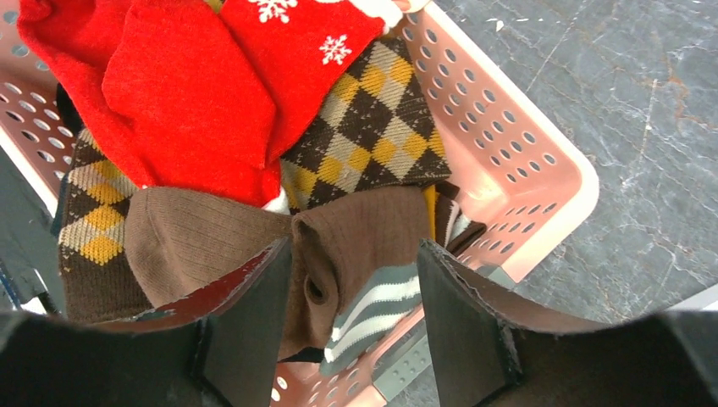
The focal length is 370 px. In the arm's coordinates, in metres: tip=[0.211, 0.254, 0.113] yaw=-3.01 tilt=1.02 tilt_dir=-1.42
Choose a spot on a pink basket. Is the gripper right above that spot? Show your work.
Pink basket: at (524, 177)
Where the gripper would land: (354, 246)
Gap right in the image ≈ 0.099 m
Gap up in the image ≈ 0.041 m
Image right, in the arm's axes = (cos(yaw), sin(yaw)) = (cos(-3.01), sin(-3.01)) = (-0.991, -0.131)
Image up, in the arm's axes = (-sin(yaw), cos(yaw)) = (0.131, -0.991)
Move = gap right × image right + gap up × image up = 0.099 × (-0.991, -0.131) + 0.041 × (0.131, -0.991) = (-0.093, -0.054) m
New position = tip + move = (0.211, 0.254) + (-0.093, -0.054) = (0.118, 0.200) m
Length of the move = √((-0.093)² + (-0.054)²) = 0.108 m
Lined up (within 0.02 m)? 0.108 ≥ 0.02, so no
